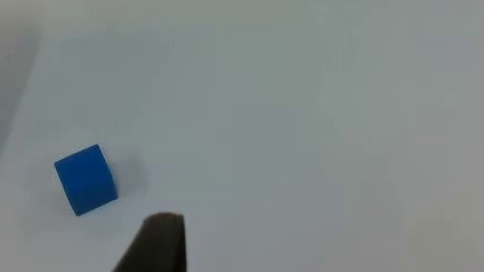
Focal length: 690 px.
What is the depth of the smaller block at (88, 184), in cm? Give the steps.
True span: about 3.7 cm
Opposite edges: (75, 153), (98, 207)
Span in the image = sqrt((98 - 75)^2 + (207 - 153)^2) = 59 px
Depth = focal length * true span / span in the image = 690 * 3.7 / 59 = 43.3 cm
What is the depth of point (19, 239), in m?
0.43
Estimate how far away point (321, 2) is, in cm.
54.7
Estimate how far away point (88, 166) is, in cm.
43.1
